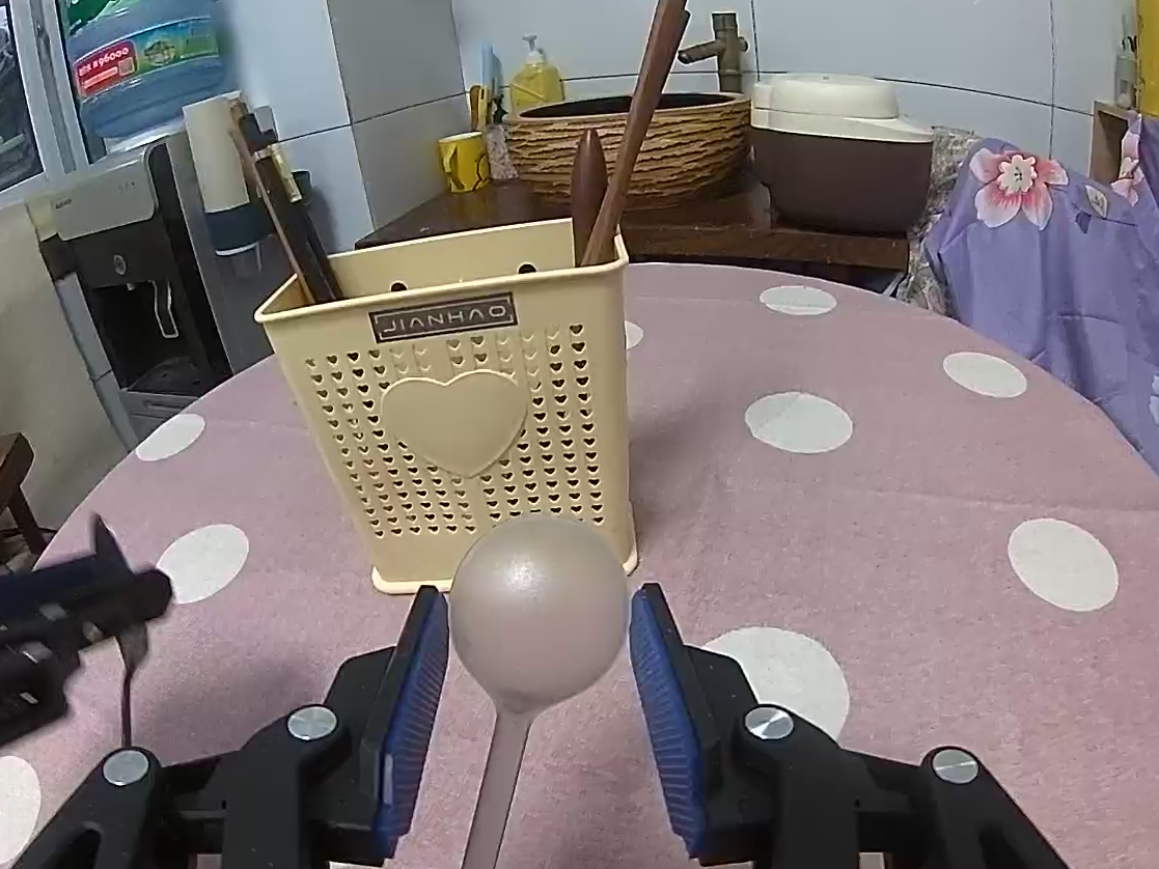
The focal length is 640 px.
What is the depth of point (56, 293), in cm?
87.1
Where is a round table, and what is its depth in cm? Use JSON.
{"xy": [901, 601], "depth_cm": 25.5}
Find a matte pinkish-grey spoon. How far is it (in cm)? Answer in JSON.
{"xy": [532, 633], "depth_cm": 12.2}
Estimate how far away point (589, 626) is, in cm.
12.3
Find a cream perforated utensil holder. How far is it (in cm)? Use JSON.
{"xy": [454, 415], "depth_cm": 24.7}
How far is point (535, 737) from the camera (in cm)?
23.4
